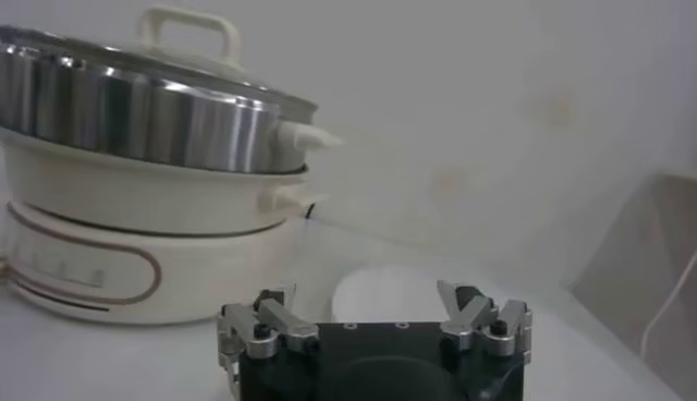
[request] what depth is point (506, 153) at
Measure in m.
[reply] Roughly 0.670m from the viewpoint.
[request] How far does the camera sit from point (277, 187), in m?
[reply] That's 0.334m.
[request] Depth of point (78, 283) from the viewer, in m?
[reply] Somewhere near 0.279m.
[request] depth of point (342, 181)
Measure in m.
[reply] I'd say 0.729m.
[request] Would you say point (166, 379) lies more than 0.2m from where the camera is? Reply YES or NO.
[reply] YES
